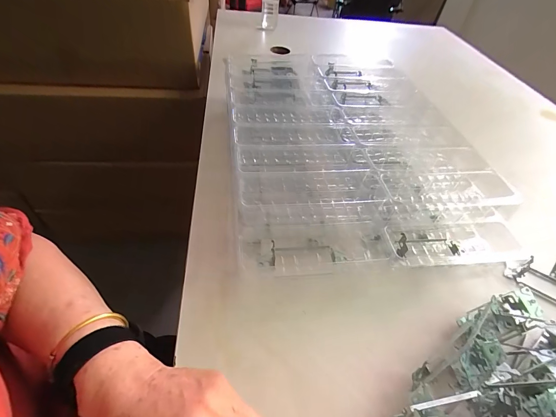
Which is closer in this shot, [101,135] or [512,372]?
[512,372]

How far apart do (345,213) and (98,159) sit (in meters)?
0.932

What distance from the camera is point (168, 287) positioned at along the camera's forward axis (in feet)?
4.029

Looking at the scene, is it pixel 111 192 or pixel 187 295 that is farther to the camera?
pixel 111 192

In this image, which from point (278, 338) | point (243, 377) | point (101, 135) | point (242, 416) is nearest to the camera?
point (242, 416)

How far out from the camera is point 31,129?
0.911 m

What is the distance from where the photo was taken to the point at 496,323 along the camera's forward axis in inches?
12.70

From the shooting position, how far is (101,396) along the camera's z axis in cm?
20.7

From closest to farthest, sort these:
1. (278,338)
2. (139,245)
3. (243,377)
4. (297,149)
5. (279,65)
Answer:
(243,377), (278,338), (297,149), (279,65), (139,245)

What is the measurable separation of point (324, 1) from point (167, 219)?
2327 millimetres

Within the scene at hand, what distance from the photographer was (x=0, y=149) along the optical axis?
906mm

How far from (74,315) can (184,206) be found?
2.686 feet

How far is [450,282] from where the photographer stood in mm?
333

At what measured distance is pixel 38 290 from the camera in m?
0.262

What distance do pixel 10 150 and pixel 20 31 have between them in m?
0.374

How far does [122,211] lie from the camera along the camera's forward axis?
1088mm

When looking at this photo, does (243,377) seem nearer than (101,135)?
Yes

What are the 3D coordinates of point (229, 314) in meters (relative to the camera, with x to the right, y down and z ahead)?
(-0.053, 0.115, 0.312)

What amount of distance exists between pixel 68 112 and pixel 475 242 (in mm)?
1102

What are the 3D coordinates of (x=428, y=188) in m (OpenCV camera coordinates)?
(0.197, -0.026, 0.377)

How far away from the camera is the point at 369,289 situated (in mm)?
332

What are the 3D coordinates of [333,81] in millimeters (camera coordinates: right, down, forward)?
(108, -246, 562)

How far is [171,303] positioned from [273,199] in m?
1.065
